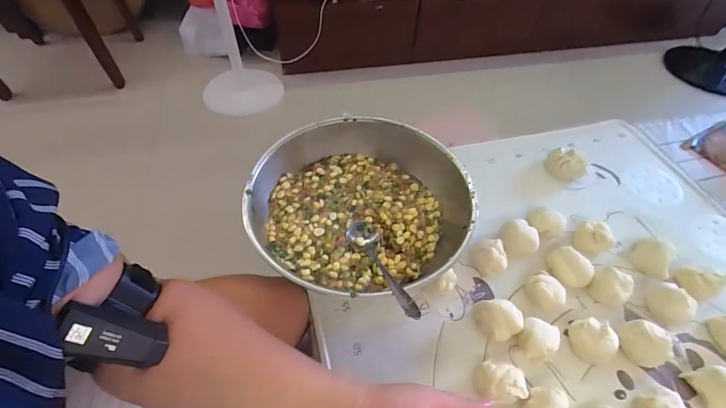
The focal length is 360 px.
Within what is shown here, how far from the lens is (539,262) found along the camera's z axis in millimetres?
459

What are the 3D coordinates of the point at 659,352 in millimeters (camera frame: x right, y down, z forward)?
(307, 154, 375)

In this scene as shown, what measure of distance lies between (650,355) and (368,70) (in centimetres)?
144.9

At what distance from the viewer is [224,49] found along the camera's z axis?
1441 mm

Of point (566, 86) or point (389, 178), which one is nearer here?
point (389, 178)

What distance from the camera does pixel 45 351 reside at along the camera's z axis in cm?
21.9

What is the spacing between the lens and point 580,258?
1.434 ft

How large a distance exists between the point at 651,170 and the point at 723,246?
143 mm

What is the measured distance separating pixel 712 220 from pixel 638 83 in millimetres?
1256

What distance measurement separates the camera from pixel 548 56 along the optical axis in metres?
1.72

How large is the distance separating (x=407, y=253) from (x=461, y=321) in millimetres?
98

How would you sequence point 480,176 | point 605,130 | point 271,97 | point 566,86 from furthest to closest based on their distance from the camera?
point 566,86, point 271,97, point 605,130, point 480,176

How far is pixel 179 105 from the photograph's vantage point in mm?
1612

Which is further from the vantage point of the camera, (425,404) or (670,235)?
(670,235)

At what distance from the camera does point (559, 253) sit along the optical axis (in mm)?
451

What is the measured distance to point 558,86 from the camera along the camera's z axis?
1557 mm

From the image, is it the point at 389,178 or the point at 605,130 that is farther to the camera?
the point at 605,130

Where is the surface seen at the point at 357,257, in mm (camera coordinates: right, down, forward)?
(-6, 61, 413)

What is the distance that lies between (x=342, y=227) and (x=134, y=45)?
1.68 meters

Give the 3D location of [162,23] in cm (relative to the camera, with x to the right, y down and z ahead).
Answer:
(-84.5, -76.2, 153.1)

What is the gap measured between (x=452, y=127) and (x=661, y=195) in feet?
3.83

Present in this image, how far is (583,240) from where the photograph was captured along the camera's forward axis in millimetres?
469

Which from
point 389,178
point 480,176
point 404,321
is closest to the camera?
point 404,321
